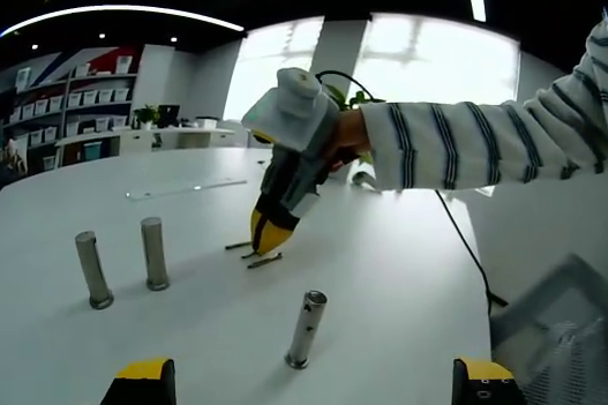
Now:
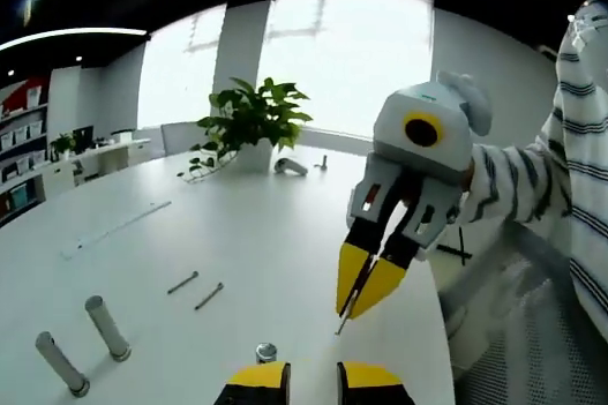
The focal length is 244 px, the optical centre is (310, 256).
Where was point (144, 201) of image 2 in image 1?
[220, 175]
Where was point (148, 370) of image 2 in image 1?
[179, 305]
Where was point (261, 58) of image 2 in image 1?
[354, 74]
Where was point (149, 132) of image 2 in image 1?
[234, 125]
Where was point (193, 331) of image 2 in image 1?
[240, 286]
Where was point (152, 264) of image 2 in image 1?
[217, 224]
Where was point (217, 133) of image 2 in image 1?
hidden
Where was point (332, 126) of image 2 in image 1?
hidden
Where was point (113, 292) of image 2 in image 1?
[169, 234]
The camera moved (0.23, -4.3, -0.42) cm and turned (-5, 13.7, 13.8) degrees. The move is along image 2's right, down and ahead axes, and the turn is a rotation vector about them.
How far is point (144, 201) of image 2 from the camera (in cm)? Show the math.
Same point in image 1: (220, 175)
Lens distortion: too large to triangulate
Depth ≈ 49.0 cm
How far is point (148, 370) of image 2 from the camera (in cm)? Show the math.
Same point in image 1: (179, 305)
Lens distortion: too large to triangulate
Depth ≈ 16.3 cm
